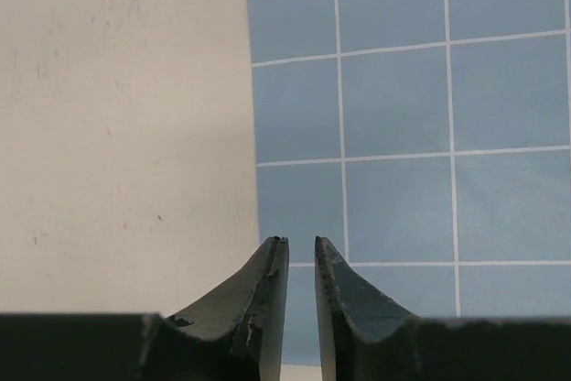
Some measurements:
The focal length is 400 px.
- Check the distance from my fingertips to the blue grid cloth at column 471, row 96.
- 21.3 cm
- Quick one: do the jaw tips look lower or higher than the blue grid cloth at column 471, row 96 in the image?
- lower
